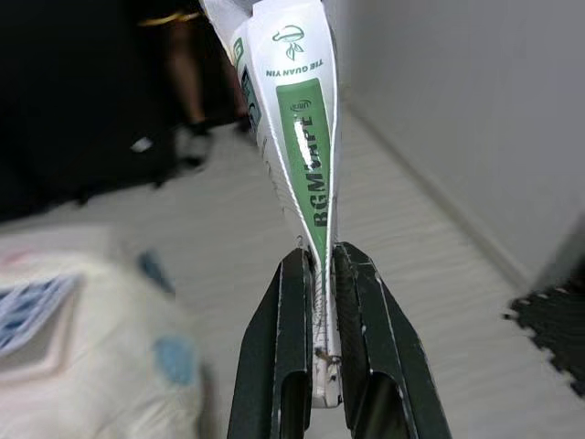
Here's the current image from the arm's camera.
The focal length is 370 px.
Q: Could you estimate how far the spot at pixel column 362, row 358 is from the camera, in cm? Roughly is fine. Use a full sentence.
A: In camera coordinates, the spot at pixel column 362, row 358 has a depth of 7 centimetres.
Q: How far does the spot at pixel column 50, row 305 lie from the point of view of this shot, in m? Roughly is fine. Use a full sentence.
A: Measured from the camera, the spot at pixel column 50, row 305 is 0.48 metres away.
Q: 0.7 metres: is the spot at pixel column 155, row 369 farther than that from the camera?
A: nope
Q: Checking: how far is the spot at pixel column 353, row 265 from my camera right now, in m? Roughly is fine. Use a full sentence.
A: From the viewpoint of this photo, the spot at pixel column 353, row 265 is 0.09 metres away.
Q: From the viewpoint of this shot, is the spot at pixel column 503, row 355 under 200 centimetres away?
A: yep
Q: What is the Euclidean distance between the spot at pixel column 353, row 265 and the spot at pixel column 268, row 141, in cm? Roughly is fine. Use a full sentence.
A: The spot at pixel column 353, row 265 and the spot at pixel column 268, row 141 sit about 5 centimetres from each other.
